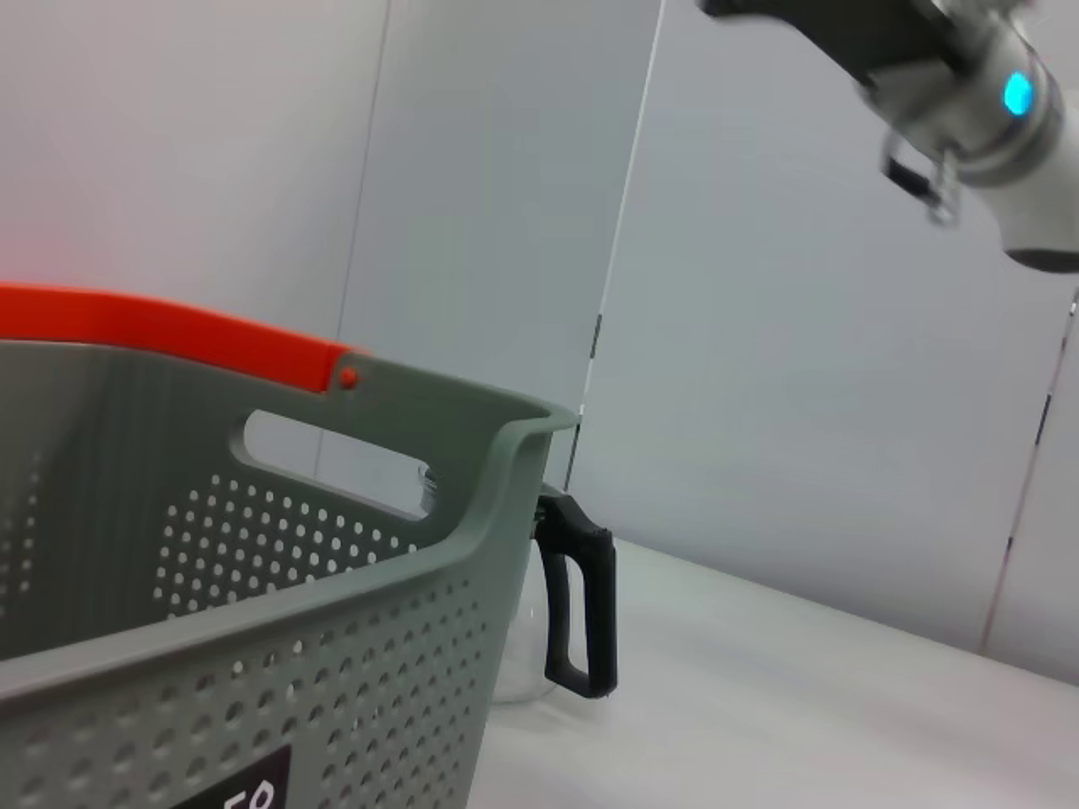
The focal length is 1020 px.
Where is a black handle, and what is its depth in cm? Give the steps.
Pixel: (567, 531)
Opposite edges: (571, 497), (586, 696)
Span in the image = √((586 - 571)² + (696 - 497)²) = 200 px
Actual span ≈ 10.7 cm
Distance from the camera = focal length × actual span / span in the image = 1020 × 10.7 / 200 = 54.6 cm
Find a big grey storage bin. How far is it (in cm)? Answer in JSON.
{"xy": [334, 690], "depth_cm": 27.5}
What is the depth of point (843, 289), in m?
0.87
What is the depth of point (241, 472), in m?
0.47
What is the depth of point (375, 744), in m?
0.30
